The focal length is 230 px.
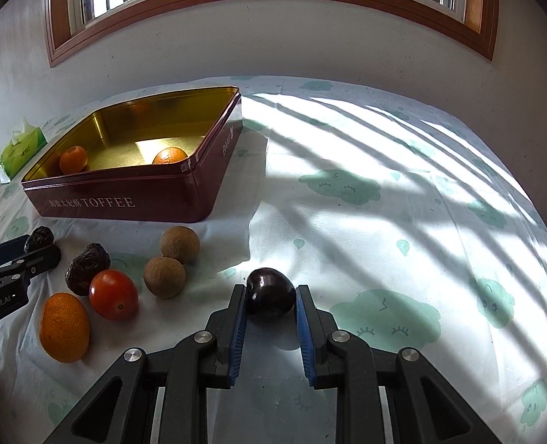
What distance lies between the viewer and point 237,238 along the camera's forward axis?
0.509 feet

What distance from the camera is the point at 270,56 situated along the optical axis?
1.659 feet

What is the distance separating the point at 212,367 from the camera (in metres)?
0.06

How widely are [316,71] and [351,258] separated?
0.57m

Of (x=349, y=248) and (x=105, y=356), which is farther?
(x=349, y=248)

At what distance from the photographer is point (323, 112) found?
31.4 centimetres

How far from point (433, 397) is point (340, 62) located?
0.67m

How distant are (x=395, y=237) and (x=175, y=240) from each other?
0.499 ft

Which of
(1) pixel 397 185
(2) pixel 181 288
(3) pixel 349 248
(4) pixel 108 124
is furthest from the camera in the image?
(4) pixel 108 124

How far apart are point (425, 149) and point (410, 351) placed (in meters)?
0.30

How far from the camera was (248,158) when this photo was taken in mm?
221

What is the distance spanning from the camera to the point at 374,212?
6.89 inches

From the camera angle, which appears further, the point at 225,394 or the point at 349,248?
the point at 349,248

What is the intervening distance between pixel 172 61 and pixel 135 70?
0.467ft

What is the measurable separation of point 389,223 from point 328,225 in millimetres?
52

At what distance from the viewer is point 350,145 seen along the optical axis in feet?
0.81

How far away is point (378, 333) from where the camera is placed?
4.38 inches

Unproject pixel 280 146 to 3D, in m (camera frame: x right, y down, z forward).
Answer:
(0.008, -0.079, 0.237)

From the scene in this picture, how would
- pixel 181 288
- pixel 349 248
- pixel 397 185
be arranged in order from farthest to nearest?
pixel 397 185, pixel 349 248, pixel 181 288

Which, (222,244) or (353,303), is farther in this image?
(222,244)

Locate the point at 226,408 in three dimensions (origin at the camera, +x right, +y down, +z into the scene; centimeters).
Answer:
(-2.2, 9.0, 8.5)

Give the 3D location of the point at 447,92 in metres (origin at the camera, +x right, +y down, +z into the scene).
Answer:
(0.513, -0.392, 0.468)

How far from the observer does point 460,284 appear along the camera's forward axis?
12.9 centimetres
